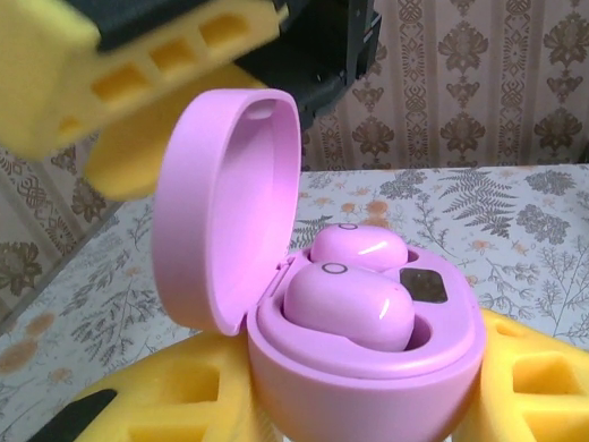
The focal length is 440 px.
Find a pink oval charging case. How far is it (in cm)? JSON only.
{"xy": [331, 390], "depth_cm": 5.6}
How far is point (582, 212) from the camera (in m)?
0.533
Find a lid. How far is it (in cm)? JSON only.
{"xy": [224, 209], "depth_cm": 7.7}
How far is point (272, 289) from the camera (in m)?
0.076
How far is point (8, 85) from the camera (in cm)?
8.0
